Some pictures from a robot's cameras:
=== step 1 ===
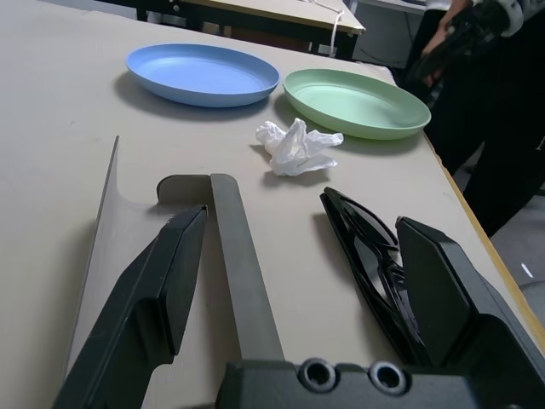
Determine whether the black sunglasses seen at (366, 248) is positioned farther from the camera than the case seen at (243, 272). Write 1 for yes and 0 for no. 1
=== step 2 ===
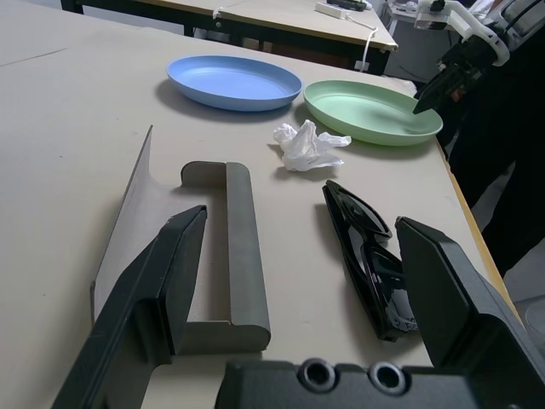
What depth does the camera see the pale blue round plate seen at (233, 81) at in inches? Approx. 20.1 inches.
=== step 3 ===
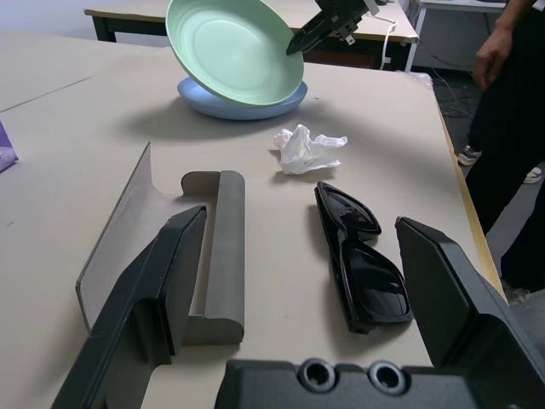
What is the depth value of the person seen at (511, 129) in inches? Approx. 33.4 inches.
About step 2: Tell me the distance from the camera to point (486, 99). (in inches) Approx. 33.2 inches.
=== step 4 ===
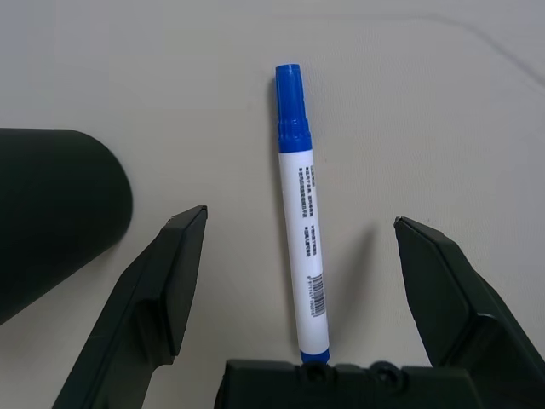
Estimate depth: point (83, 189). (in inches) Approx. 4.9 inches.
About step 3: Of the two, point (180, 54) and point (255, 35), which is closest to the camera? Point (180, 54).
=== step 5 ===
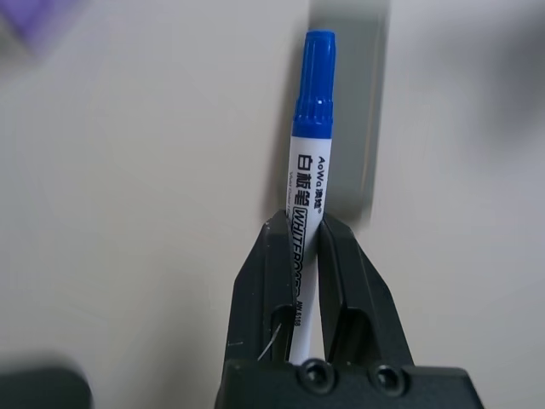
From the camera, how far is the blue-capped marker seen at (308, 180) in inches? Approx. 4.6 inches.
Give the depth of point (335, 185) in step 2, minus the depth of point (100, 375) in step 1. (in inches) 9.2 inches.
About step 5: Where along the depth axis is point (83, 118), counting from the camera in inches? Approx. 9.6 inches.
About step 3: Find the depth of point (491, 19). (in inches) Approx. 83.6 inches.
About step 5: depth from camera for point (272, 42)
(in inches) Approx. 10.4 inches.
